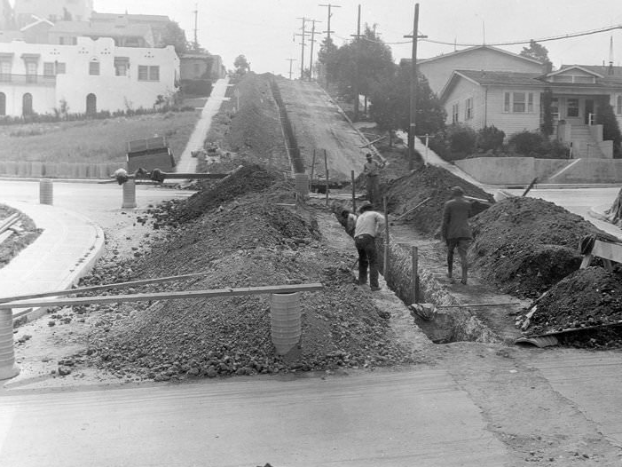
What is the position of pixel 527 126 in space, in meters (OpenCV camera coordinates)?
(13.58, -6.71, 42.34)

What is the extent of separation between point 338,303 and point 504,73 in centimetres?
4085

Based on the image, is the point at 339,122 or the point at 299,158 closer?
the point at 299,158

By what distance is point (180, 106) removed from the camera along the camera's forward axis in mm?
50932

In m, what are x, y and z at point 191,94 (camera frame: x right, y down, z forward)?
(-10.40, -12.06, 59.15)

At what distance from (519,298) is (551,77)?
35900 millimetres

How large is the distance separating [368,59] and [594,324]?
4435cm

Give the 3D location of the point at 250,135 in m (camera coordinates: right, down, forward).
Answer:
(-3.75, -6.10, 42.33)

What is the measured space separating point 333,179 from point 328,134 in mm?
15559

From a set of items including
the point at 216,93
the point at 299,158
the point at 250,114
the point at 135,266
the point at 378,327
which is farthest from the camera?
the point at 216,93

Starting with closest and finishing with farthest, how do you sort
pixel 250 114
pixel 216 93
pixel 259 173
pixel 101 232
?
pixel 101 232 < pixel 259 173 < pixel 250 114 < pixel 216 93

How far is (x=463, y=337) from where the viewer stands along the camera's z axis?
423 inches

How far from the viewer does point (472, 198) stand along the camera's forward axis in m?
20.0

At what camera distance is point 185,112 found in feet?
162

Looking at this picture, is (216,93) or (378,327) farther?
(216,93)

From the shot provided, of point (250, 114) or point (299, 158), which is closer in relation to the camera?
point (299, 158)

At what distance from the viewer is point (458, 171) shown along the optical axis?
39702 millimetres

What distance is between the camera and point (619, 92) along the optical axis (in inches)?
1673

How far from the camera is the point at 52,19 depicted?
187 ft

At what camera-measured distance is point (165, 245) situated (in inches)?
605

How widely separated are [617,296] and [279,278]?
4.51 metres

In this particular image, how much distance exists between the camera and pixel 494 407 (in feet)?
20.7

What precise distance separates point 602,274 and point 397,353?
339 cm
